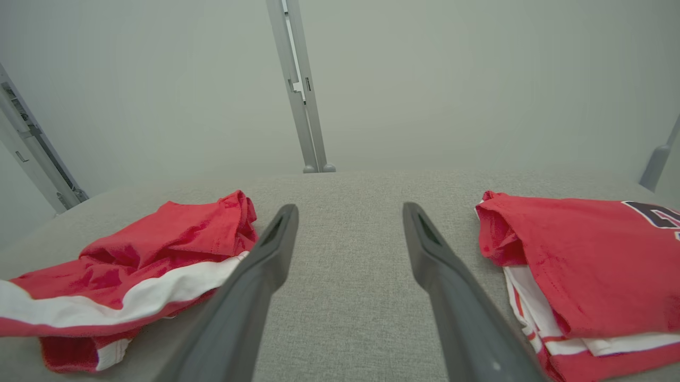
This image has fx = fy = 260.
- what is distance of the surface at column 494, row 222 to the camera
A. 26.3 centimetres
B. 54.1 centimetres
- A. 26.3 centimetres
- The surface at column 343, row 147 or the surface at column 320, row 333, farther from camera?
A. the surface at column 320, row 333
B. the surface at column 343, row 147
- B. the surface at column 343, row 147
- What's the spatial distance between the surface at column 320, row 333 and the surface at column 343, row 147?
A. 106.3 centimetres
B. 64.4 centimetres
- B. 64.4 centimetres
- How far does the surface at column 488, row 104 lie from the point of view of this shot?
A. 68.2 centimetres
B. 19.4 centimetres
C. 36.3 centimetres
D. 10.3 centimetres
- A. 68.2 centimetres
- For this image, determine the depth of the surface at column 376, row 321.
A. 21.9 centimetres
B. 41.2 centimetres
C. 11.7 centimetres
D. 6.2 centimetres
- A. 21.9 centimetres
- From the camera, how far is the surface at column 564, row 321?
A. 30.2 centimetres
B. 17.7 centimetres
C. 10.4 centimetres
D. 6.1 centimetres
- B. 17.7 centimetres
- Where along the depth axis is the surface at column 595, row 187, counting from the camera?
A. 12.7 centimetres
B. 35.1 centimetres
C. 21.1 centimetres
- B. 35.1 centimetres
